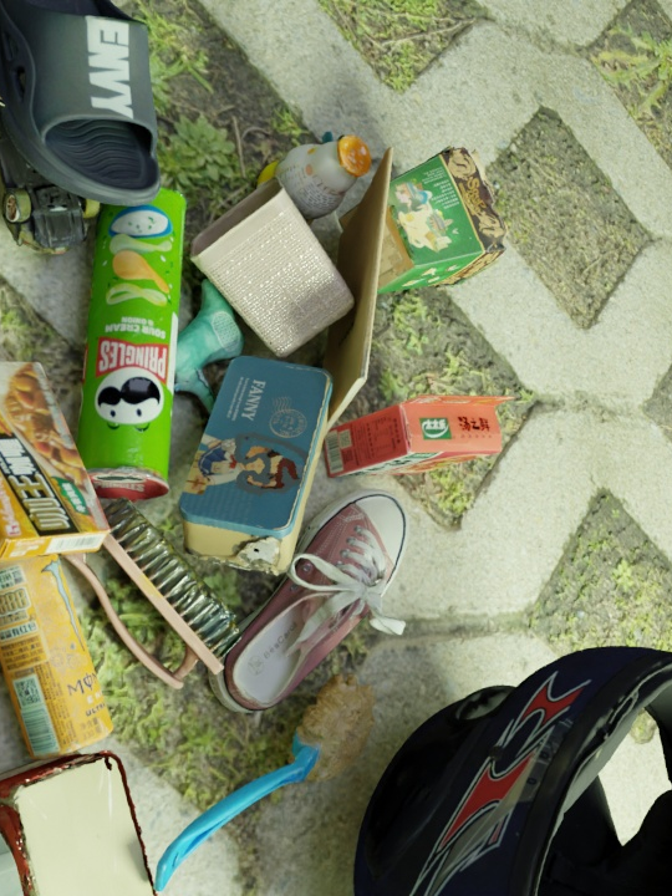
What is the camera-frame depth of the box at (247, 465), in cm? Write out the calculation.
Opposite edges: (279, 359), (227, 563)
True size across the line of sight ≈ 16.0 cm
Size in pixels = sqrt((279 - 227)^2 + (563 - 359)^2) = 211 px
Focal length ≈ 1140 px
Distance = focal length * true size / size in pixels = 1140 * 16.0 / 211 = 86.4 cm
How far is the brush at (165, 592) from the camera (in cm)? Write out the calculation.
Opposite edges: (101, 501), (231, 646)
True size across the line of sight ≈ 14.0 cm
Size in pixels = sqrt((231 - 101)^2 + (646 - 501)^2) = 195 px
Distance = focal length * true size / size in pixels = 1140 * 14.0 / 195 = 81.8 cm
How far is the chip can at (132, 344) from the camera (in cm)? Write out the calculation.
Opposite edges: (161, 189), (141, 500)
True size across the line of sight ≈ 23.3 cm
Size in pixels = sqrt((161 - 141)^2 + (500 - 189)^2) = 312 px
Distance = focal length * true size / size in pixels = 1140 * 23.3 / 312 = 85.1 cm
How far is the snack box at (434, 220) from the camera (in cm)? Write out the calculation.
Opposite edges: (449, 147), (449, 284)
True size across the line of sight ≈ 12.6 cm
Size in pixels = 284 - 147 = 137 px
Distance = focal length * true size / size in pixels = 1140 * 12.6 / 137 = 104.8 cm
